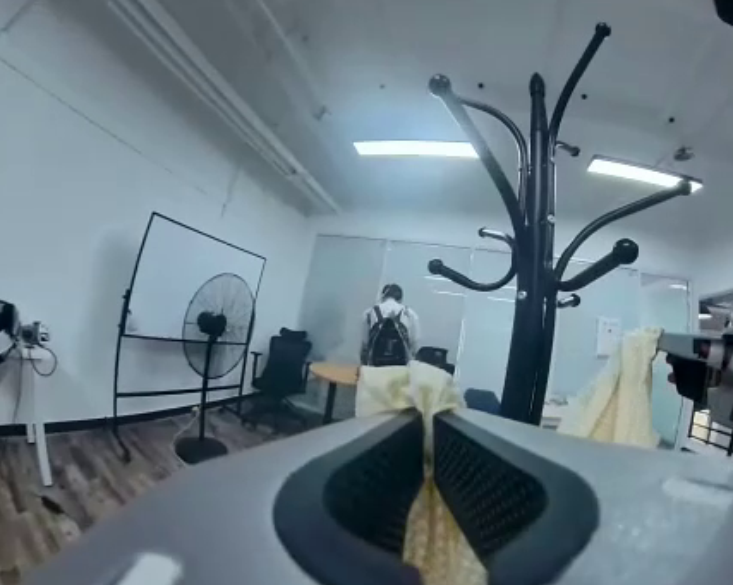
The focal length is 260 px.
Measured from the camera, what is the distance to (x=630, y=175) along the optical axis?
136.9 centimetres

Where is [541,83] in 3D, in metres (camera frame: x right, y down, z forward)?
(0.284, -0.367, 0.300)

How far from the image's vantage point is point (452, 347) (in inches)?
107.19

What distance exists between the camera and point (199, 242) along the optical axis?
1974mm

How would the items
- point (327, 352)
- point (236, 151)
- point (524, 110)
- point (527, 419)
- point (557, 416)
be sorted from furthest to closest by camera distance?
point (327, 352) > point (236, 151) > point (524, 110) > point (557, 416) > point (527, 419)

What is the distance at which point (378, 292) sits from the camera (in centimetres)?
311.7

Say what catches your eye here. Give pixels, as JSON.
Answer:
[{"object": "backpack", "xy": [387, 337]}, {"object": "fabric", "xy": [436, 560]}]

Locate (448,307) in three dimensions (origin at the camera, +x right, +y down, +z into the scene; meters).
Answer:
(0.922, 0.182, 2.807)

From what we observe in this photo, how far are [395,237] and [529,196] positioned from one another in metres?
2.934

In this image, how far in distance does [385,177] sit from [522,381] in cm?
348.7

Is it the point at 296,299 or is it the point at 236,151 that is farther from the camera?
the point at 296,299

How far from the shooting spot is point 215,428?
2180 mm

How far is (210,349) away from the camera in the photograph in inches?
72.57

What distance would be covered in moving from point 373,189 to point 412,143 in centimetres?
142.9

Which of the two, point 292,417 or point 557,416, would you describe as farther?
point 292,417

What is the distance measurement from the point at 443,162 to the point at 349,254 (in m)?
1.736

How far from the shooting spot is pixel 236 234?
104.18 inches

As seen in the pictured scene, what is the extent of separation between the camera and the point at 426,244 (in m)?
3.005
